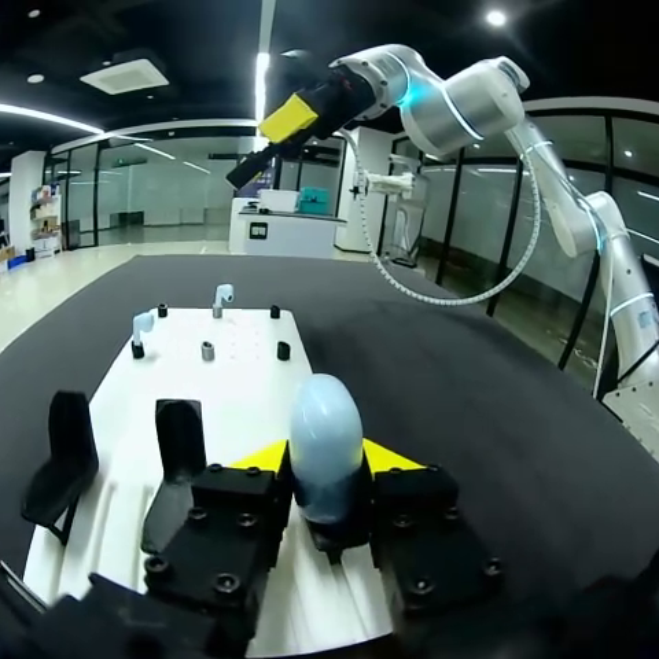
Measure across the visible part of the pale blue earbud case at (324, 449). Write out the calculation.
Real span ≈ 2.4 cm
Endpoints: (288, 449), (363, 449)
Span in pixels = 363 − 288 = 75 px
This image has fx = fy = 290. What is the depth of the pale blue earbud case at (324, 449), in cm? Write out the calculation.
Depth = focal length × real span ÷ span in pixels = 290 × 2.4 ÷ 75 = 9.3 cm
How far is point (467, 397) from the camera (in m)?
0.214
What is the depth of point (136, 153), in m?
3.341
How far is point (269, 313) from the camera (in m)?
0.298
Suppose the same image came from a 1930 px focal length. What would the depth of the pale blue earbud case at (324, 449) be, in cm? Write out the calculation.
Depth = focal length × real span ÷ span in pixels = 1930 × 2.4 ÷ 75 = 61.8 cm
